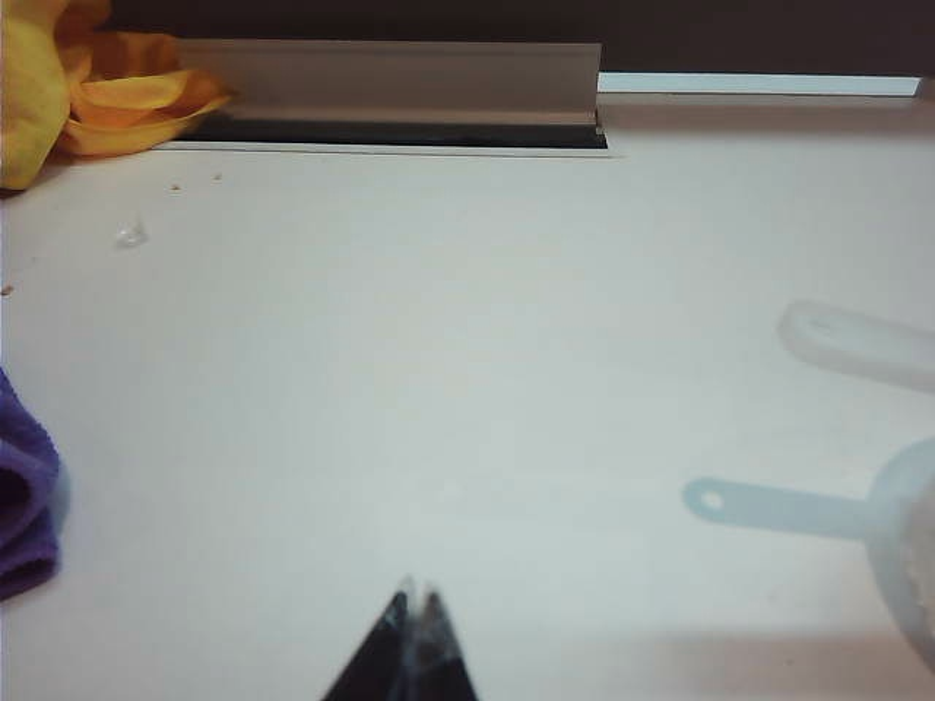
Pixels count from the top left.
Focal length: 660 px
Along where the gripper points, the separation between its tips and the purple cloth at [22, 498] is 11 cm.
The purple cloth at [22, 498] is positioned to the gripper's left.
The approach-axis offset between the TCP and the shovel handle at [855, 343] is 23 cm.
